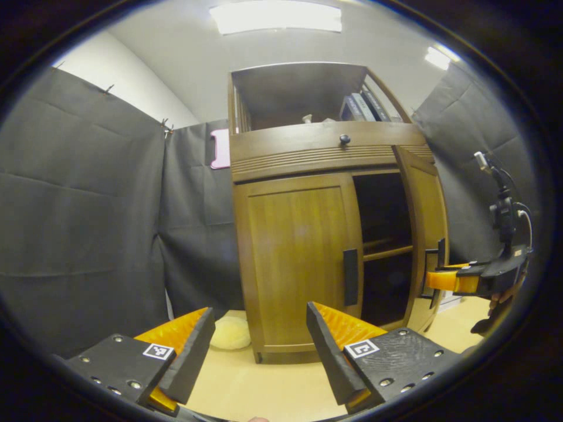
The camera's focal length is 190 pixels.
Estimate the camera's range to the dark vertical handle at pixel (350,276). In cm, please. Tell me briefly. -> Estimated at 38.3 cm.
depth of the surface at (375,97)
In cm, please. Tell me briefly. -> Roughly 55.0 cm.
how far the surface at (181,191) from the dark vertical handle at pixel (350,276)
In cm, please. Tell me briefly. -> approx 96.2 cm
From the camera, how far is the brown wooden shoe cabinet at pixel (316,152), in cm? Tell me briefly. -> It's roughly 44.1 cm from the lens.
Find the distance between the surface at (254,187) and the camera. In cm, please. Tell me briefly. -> Roughly 43.2 cm from the viewpoint.
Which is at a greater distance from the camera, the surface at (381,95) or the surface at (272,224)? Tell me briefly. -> Probably the surface at (381,95).
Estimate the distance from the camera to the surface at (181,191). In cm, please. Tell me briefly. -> Estimated at 94.9 cm.
